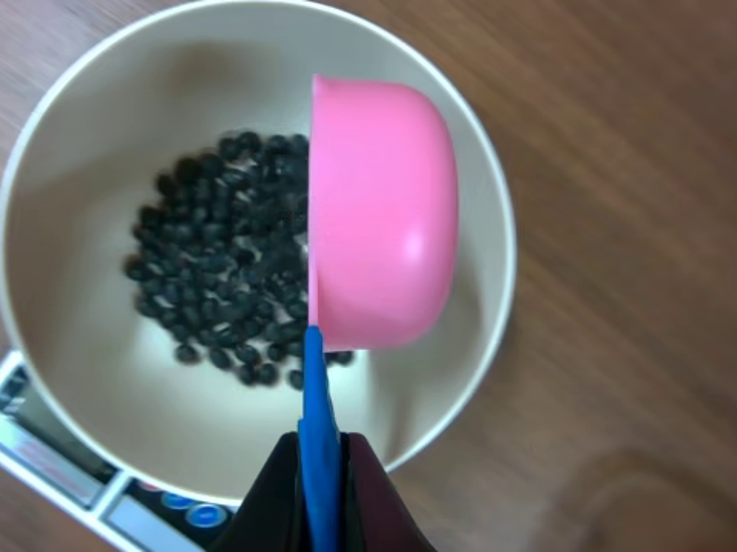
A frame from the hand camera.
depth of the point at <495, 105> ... 28.9 centimetres
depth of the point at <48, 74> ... 24.5 centimetres
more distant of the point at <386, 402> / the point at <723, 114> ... the point at <723, 114>
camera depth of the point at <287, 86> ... 20.4 centimetres
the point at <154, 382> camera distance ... 19.3 centimetres
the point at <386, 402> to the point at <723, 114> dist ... 27.9 centimetres
